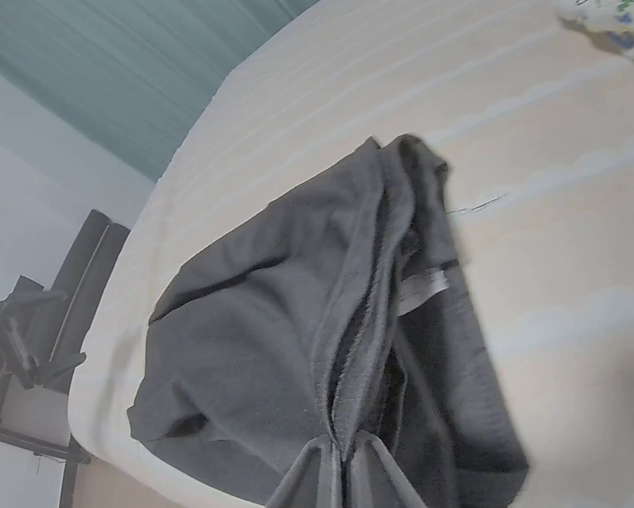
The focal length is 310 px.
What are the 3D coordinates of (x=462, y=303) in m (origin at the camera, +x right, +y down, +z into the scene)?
(0.065, 0.021, 0.128)

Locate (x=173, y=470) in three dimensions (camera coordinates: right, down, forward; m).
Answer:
(-0.119, 0.172, 0.202)

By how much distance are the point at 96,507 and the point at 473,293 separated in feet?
7.281

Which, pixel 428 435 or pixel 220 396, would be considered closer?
pixel 428 435

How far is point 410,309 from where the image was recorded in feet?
0.463

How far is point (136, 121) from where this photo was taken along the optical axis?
1861 millimetres

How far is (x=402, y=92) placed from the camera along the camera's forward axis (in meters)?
0.260

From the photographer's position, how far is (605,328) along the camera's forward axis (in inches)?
3.32

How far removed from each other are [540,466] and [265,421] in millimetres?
130

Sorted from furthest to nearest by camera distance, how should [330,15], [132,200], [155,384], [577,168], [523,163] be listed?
[132,200] > [330,15] > [155,384] > [523,163] > [577,168]

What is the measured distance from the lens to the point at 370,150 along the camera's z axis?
17.9 cm

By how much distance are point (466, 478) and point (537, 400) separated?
0.127 feet

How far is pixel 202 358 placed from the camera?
0.202m

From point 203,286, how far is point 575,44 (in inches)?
13.38

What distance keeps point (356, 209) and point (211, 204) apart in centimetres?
31.4

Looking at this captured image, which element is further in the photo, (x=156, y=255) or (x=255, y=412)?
(x=156, y=255)

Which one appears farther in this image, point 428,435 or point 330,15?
point 330,15

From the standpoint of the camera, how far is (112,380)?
372mm

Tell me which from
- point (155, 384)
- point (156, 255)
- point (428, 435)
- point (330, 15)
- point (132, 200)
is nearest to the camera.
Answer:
point (428, 435)

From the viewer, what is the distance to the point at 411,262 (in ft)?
0.478

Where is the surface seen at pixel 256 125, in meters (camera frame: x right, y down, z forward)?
(-0.101, -0.212, 0.488)

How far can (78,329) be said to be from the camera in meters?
1.599

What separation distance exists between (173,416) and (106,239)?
2212 millimetres
